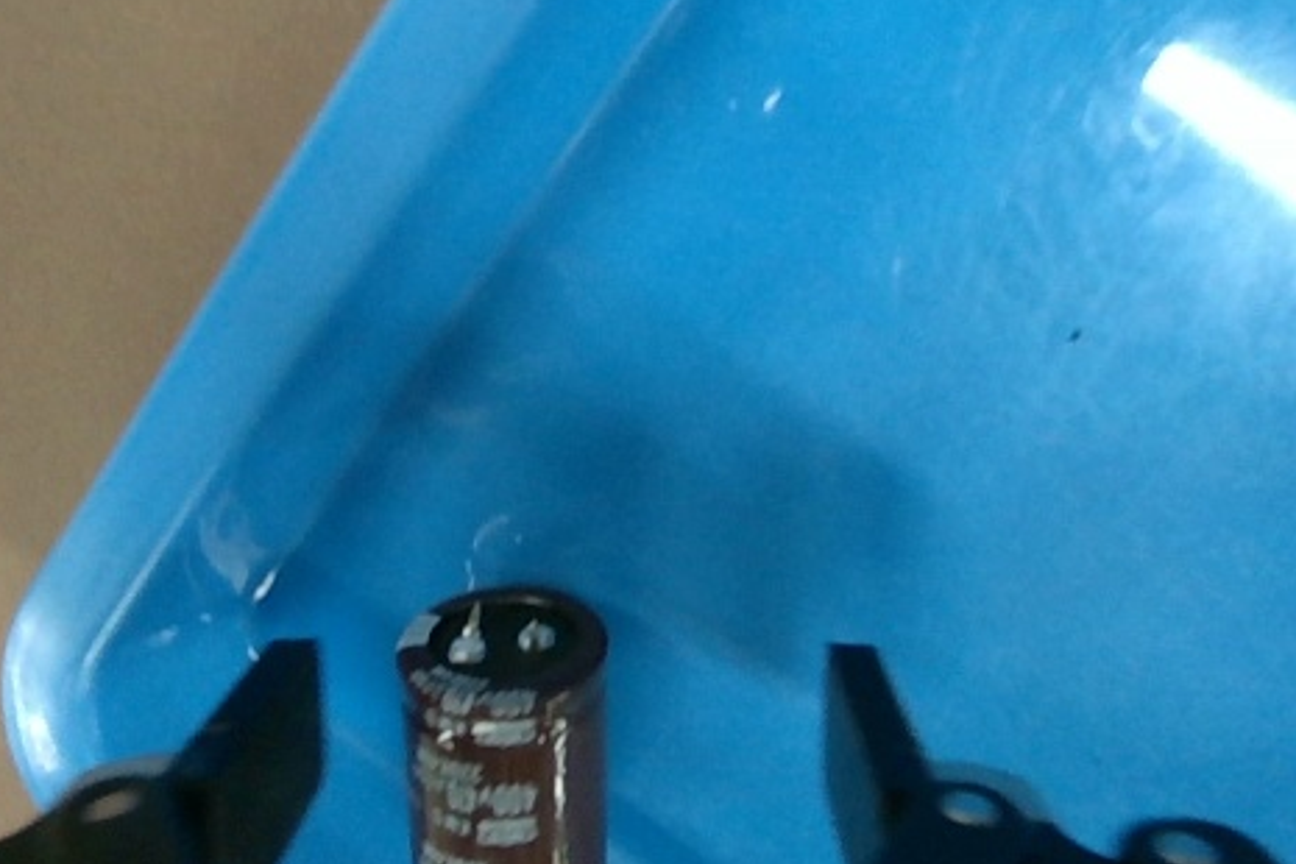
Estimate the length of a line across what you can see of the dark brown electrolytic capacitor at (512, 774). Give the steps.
Physical size ~ 2.5 cm
Opposite edges: (411, 774), (606, 774)
Size in pixels = 606 - 411 = 195 px
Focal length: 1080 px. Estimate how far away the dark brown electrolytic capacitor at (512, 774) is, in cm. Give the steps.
Depth = focal length * physical size / size in pixels = 1080 * 2.5 / 195 = 13.8 cm
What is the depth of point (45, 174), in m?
0.166
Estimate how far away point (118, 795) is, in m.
0.111
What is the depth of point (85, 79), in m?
0.161
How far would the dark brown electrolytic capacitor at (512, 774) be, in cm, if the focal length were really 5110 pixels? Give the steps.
Depth = focal length * physical size / size in pixels = 5110 * 2.5 / 195 = 65.5 cm
